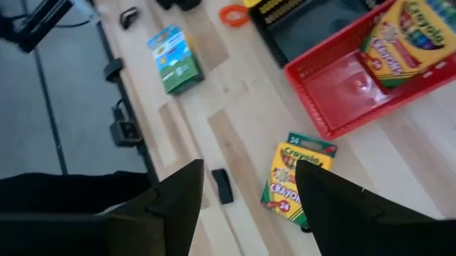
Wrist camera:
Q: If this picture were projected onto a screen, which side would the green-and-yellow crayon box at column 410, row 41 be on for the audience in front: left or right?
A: right
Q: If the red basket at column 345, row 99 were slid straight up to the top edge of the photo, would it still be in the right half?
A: yes
